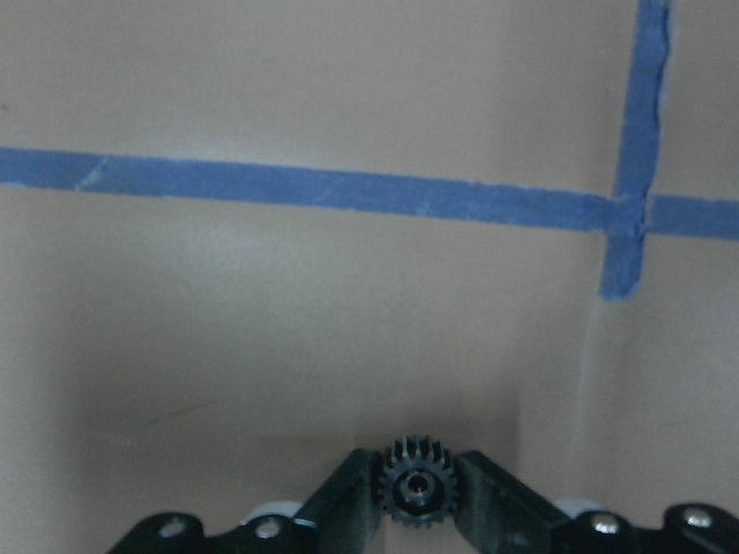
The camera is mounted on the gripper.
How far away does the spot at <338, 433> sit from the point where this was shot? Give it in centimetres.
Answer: 14.7 centimetres
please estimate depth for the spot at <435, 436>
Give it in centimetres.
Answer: 14.6 centimetres
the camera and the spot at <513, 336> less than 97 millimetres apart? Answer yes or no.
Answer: no
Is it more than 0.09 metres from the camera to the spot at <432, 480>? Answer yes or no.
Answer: yes
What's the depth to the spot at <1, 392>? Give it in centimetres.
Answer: 14.9 centimetres
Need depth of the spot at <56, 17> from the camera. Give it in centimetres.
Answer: 13.7 centimetres
